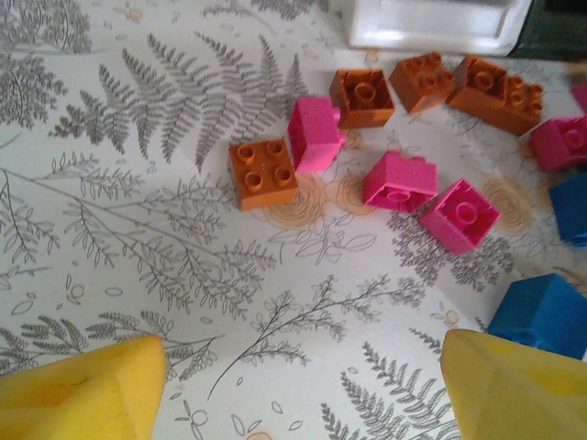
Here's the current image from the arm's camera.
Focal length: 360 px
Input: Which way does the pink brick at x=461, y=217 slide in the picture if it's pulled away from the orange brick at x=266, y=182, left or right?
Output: right
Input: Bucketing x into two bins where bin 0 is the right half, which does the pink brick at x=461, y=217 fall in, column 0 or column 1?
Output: column 0
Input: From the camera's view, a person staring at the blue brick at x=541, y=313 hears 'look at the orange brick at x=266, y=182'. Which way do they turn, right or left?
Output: left
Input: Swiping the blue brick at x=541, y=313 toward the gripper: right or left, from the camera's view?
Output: left
